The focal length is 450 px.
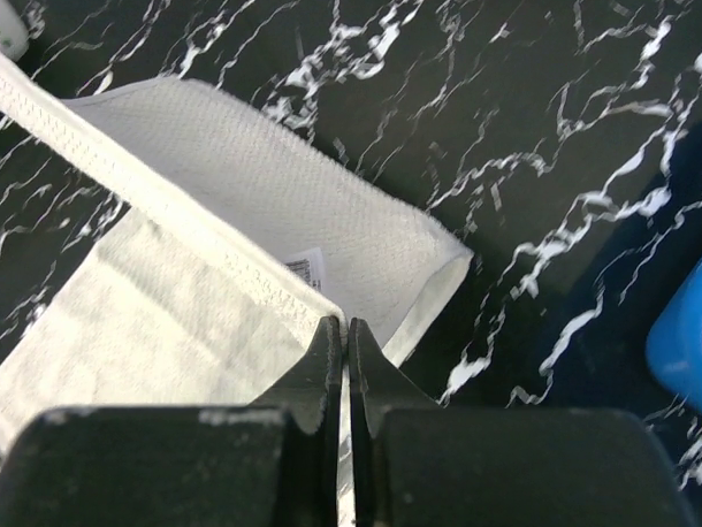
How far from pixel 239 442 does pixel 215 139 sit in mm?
325

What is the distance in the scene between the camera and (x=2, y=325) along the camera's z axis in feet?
1.124

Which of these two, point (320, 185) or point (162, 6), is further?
point (162, 6)

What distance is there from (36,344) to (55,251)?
0.237ft

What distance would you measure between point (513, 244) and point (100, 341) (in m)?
0.298

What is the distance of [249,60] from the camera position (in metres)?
0.361

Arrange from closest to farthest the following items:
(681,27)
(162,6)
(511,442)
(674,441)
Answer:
(511,442), (674,441), (681,27), (162,6)

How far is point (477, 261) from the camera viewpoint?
29.4 centimetres

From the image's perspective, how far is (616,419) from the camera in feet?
0.111

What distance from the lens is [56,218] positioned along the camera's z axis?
0.357 metres

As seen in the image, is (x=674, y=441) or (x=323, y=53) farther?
(x=323, y=53)

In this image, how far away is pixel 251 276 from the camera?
0.168m

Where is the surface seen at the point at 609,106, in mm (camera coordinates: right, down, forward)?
(175, -106, 303)

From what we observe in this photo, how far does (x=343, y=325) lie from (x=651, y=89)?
11.59 inches

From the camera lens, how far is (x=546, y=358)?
273mm

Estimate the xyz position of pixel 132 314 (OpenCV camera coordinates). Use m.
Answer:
(-0.159, 0.037, 0.326)

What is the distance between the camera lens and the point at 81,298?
33.6 centimetres

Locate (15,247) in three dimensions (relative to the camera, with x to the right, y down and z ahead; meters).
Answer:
(-0.269, -0.012, 0.357)

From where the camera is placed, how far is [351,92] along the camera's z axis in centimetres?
33.9

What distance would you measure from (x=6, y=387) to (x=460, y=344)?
331mm

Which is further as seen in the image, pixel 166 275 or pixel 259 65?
pixel 259 65

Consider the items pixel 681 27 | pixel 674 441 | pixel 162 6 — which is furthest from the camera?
pixel 162 6

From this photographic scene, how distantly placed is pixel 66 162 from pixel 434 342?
0.327 metres
